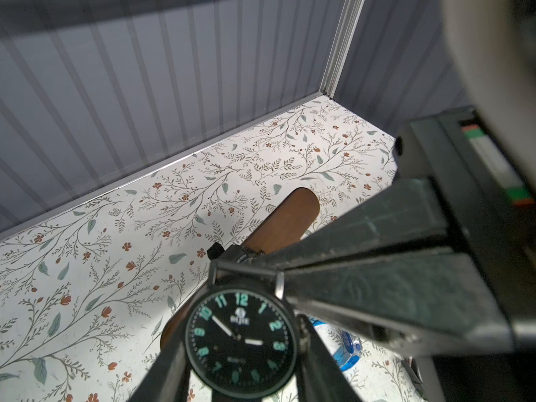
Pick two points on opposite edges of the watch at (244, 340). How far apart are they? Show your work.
Actual span ≈ 3.4 cm
Opposite edges: (185, 344), (296, 337)
Span in the image = √((296 - 185)² + (344 - 337)²) = 111 px
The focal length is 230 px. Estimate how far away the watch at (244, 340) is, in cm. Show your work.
Depth = focal length · actual span / span in the image = 230 · 3.4 / 111 = 7.0 cm
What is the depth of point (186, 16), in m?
0.414
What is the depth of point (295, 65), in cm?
66.2
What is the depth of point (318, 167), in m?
0.553
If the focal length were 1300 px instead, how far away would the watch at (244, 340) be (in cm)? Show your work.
Depth = focal length · actual span / span in the image = 1300 · 3.4 / 111 = 39.8 cm
